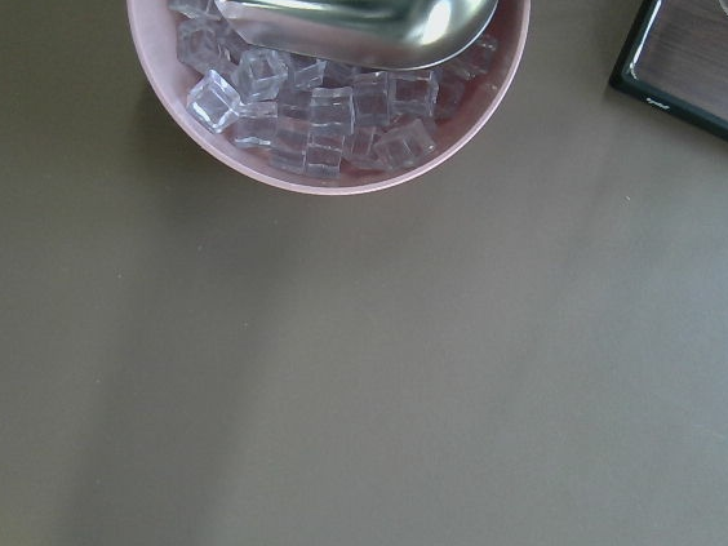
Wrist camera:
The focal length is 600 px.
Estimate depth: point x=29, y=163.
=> 38.4 cm
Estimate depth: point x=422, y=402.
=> 39.8 cm
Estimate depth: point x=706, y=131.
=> 40.6 cm
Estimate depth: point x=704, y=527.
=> 40.9 cm
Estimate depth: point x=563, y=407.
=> 40.3 cm
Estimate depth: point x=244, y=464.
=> 39.2 cm
